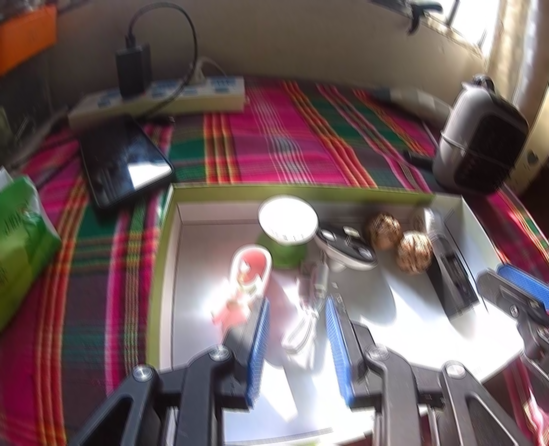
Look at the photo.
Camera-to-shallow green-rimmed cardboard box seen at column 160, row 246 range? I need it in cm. 12.9 cm
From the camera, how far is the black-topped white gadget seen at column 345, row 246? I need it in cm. 15.4 cm
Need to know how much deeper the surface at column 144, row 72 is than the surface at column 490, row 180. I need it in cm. 3.7 cm
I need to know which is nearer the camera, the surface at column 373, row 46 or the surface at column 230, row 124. The surface at column 230, row 124
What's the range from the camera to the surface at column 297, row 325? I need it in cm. 13.9 cm
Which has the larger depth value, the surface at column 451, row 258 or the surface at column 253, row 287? The surface at column 451, row 258
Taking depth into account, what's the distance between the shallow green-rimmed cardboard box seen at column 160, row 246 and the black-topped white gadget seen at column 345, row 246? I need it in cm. 10.9 cm
